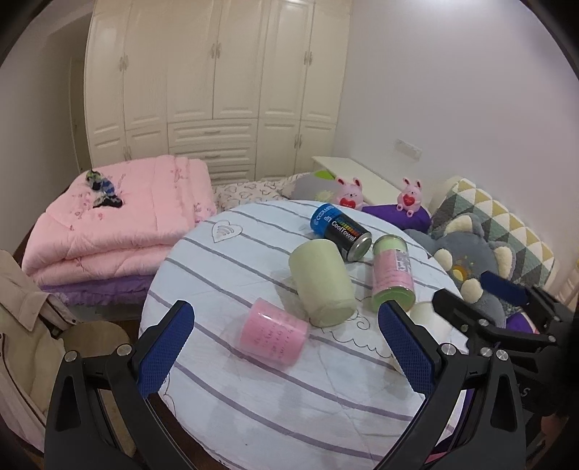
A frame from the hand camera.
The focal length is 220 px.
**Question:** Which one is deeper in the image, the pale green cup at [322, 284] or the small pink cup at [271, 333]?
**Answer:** the pale green cup

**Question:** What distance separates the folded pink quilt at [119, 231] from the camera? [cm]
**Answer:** 63.3cm

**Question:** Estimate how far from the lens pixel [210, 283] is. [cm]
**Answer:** 31.8cm

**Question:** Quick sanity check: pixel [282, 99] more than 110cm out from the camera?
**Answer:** yes

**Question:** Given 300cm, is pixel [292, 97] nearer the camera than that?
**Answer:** yes

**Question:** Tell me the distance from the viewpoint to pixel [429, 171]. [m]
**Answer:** 1.134m

